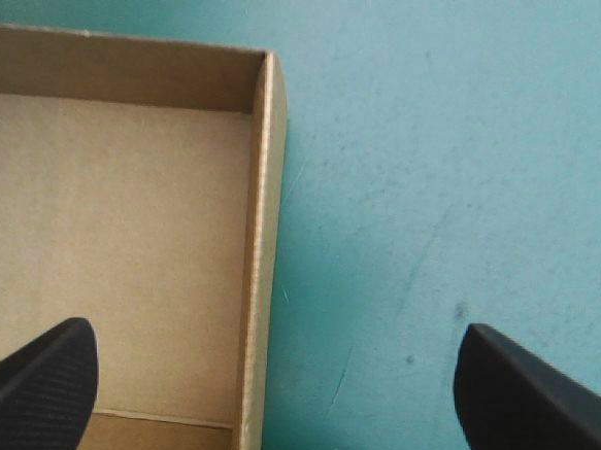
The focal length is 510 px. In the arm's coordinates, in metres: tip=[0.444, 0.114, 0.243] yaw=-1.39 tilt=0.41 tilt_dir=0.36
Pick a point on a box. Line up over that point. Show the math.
Box: at (113, 164)
Where the gripper would land: (294, 293)
Gap right in the image ≈ -0.103 m
Gap up in the image ≈ 0.070 m
Image right, in the arm's axes = (cos(yaw), sin(yaw)) = (cos(-1.39), sin(-1.39)) = (0.180, -0.984)
Image up, in the arm's axes = (-sin(yaw), cos(yaw)) = (0.984, 0.180)
Move = gap right × image right + gap up × image up = -0.103 × (0.180, -0.984) + 0.070 × (0.984, 0.180) = (0.050, 0.114) m
New position = tip + move = (0.444, 0.114) + (0.050, 0.114) = (0.494, 0.228) m
Distance to move = √(0.050² + 0.114²) = 0.124 m
Already lined up (within 0.02 m)? 0.124 ≥ 0.02, so no
